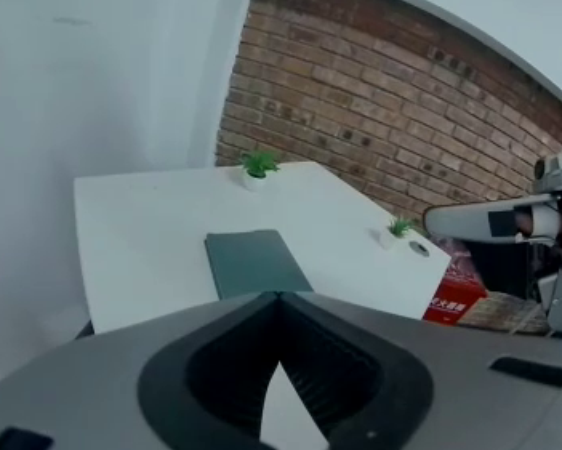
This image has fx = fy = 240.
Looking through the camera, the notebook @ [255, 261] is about 427 millimetres away.
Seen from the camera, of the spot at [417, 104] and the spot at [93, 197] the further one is the spot at [417, 104].
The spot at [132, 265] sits 343 millimetres from the camera.
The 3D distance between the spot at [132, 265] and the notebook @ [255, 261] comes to 200 millimetres.
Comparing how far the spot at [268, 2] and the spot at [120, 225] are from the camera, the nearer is the spot at [120, 225].
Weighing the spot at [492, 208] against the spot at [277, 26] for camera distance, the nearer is the spot at [492, 208].
